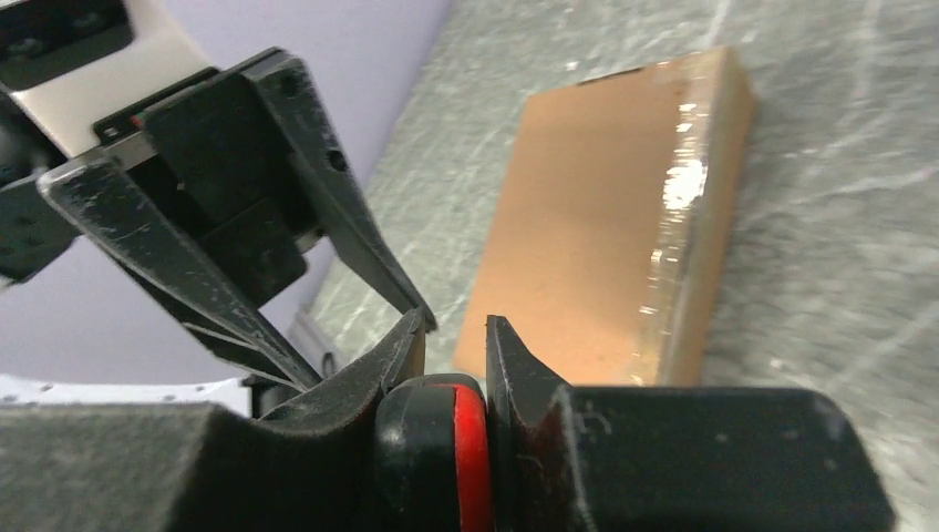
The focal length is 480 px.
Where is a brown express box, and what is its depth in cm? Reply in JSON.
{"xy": [598, 276], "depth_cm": 33.4}
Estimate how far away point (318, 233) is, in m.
0.244
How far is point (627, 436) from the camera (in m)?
0.032
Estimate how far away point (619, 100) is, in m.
0.370
